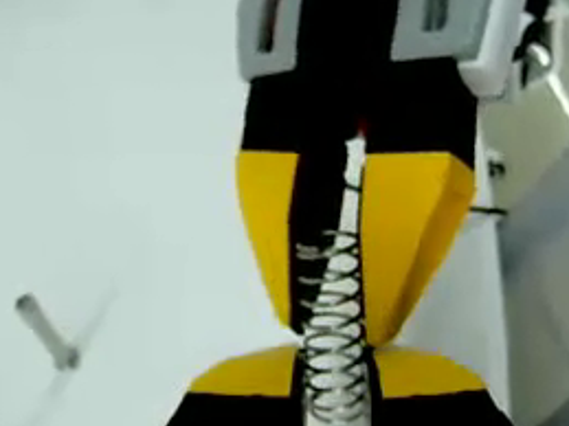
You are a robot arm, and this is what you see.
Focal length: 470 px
The estimated depth of point (440, 370) from the camera is 9 centimeters.
In camera coordinates, point (385, 290) has a depth of 10 centimeters.
The camera depth at point (27, 117) is 42 centimeters.
Point (75, 152) sits 38 centimeters from the camera.
Along the camera's viewing axis, point (548, 418) is 21 centimeters out.
Taking depth into account, point (442, 200) and point (440, 370) are 4 centimeters apart.
